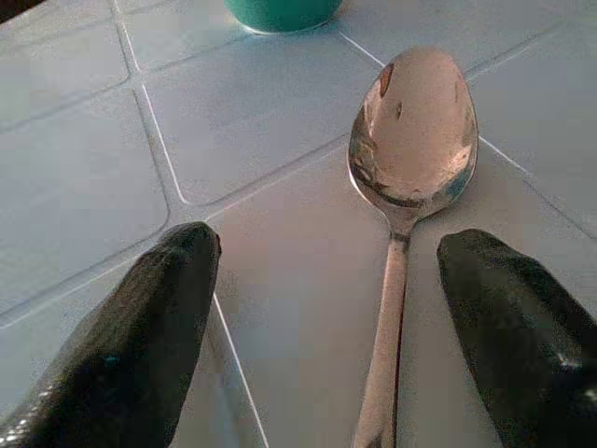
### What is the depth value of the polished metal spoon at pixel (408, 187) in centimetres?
11.5 cm

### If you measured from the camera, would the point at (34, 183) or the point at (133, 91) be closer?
the point at (34, 183)

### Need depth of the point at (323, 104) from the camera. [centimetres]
16.0 cm

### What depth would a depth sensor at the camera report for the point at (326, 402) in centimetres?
8.7 cm

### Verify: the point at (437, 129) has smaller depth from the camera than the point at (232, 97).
yes

